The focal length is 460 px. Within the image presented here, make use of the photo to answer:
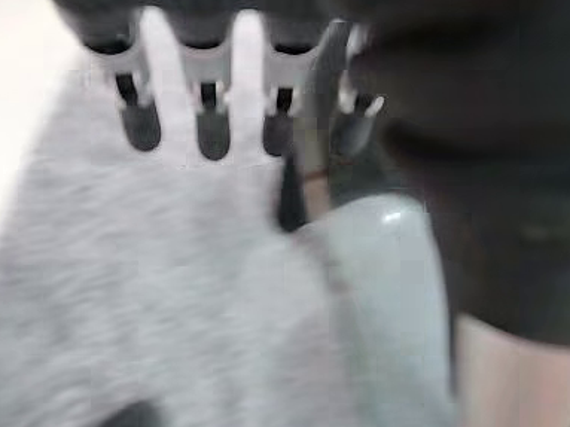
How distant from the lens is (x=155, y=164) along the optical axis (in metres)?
0.739

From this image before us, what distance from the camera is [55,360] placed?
0.560m

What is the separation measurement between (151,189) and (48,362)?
293 mm

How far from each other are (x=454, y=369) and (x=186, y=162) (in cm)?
71.4

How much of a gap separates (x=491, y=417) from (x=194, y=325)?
599mm

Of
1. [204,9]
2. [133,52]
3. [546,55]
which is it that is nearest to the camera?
[546,55]

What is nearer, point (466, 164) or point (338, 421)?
point (466, 164)

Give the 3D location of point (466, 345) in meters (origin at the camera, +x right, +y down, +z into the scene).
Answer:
(0.026, 0.019, 0.066)

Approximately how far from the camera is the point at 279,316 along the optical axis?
674mm

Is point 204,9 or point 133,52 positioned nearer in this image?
point 204,9

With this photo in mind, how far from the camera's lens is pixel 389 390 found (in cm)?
66.4

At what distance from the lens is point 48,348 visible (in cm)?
56.5

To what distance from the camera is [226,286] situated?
2.208 ft

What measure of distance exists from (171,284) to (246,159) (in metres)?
0.254

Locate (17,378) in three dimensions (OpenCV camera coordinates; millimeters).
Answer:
(-335, 206, 537)

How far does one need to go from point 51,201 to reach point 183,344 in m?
0.289

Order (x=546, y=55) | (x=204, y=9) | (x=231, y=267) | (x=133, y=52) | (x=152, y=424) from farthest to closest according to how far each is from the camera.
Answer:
(x=231, y=267)
(x=152, y=424)
(x=133, y=52)
(x=204, y=9)
(x=546, y=55)

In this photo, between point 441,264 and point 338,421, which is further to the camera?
point 338,421

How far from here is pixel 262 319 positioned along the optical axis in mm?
664

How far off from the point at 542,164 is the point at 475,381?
35 millimetres

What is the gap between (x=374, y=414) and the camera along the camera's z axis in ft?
2.090

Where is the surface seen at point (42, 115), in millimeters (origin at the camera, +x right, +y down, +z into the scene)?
(-384, -156, 725)

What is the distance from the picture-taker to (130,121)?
0.395ft
